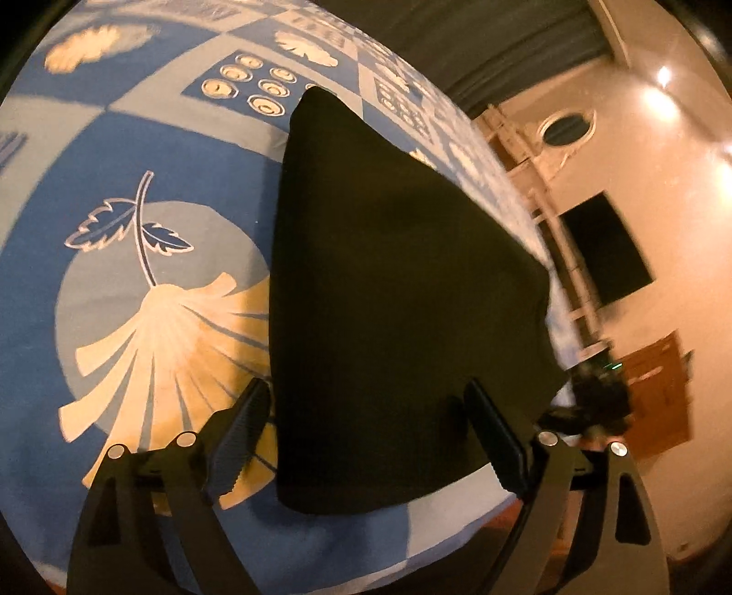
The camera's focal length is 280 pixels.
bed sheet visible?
yes
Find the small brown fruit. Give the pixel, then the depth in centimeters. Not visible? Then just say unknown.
unknown
